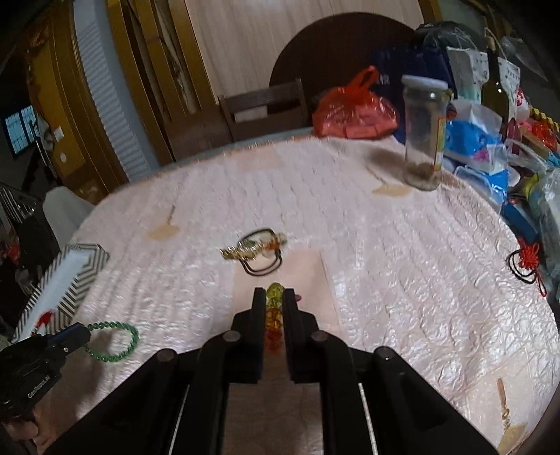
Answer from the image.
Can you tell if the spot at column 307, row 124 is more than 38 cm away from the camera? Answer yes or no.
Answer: Yes.
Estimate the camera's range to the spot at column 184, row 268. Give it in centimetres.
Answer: Roughly 26.5 cm.
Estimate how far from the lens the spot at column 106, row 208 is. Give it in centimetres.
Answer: Roughly 55.9 cm.
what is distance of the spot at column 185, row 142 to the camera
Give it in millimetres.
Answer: Roughly 1002 mm.
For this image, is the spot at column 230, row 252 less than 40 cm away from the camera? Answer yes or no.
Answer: Yes.
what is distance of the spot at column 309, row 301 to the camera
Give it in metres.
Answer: Roughly 0.193 m.
